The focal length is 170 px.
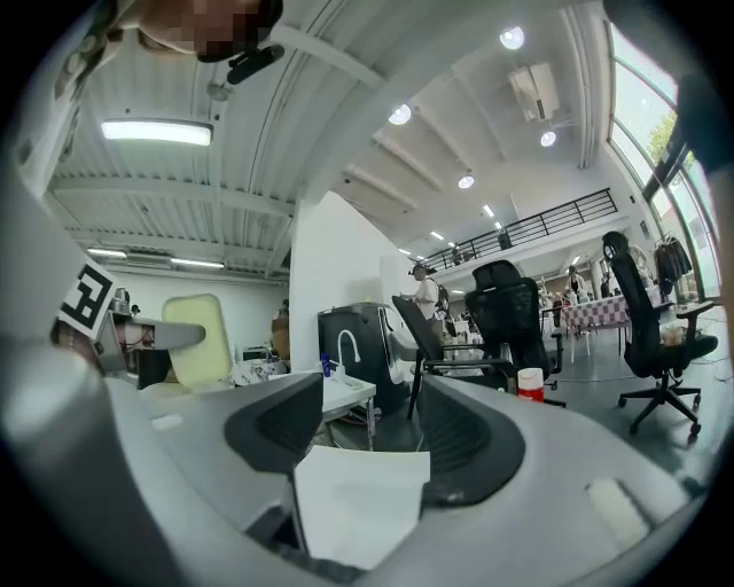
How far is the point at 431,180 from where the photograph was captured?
5399 millimetres

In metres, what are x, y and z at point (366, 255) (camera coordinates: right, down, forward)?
(-0.069, -0.706, 3.429)

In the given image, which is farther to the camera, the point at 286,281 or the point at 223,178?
the point at 286,281

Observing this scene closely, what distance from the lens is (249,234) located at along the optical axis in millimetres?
2725

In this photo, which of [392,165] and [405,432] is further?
[392,165]

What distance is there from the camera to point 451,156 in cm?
444.7

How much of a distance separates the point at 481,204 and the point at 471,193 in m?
0.542

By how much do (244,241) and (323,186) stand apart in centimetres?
232.4

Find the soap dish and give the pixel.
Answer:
[204,361]

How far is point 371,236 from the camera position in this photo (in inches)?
145.97

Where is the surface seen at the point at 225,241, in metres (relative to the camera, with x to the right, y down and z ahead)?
(-2.848, -0.963, 2.758)

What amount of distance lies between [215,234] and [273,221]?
1294 millimetres

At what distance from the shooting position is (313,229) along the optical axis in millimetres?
1864

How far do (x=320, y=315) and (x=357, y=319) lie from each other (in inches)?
17.46

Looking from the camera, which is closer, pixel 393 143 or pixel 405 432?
pixel 405 432

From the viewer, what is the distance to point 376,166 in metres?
4.966

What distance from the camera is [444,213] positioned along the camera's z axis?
6321mm

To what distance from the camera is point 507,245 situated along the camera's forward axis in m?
4.639
